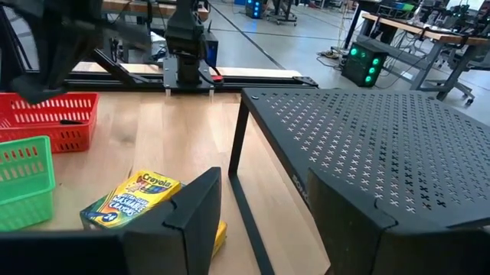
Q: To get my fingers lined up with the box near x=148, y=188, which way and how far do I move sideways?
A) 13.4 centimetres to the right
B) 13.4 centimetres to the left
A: B)
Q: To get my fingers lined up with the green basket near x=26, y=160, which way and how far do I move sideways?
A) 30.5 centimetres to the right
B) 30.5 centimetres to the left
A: B)
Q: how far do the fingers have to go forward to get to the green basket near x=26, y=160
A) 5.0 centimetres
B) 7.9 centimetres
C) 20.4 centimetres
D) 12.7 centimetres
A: C)
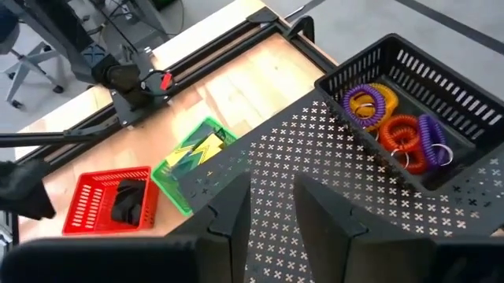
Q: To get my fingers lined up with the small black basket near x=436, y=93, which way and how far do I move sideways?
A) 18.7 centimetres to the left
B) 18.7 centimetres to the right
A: B)
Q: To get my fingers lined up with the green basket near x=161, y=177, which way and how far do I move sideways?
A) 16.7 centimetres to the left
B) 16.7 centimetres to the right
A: A)
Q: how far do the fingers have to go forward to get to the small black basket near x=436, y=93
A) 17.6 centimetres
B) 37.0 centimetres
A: A)
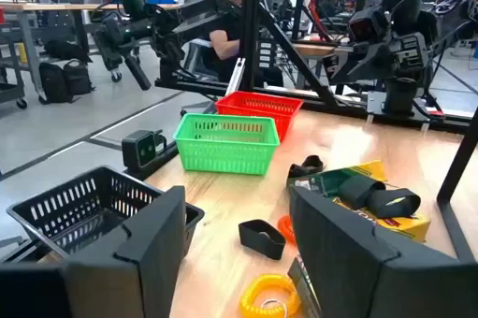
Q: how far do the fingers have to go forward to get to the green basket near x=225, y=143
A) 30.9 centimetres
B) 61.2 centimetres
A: A)
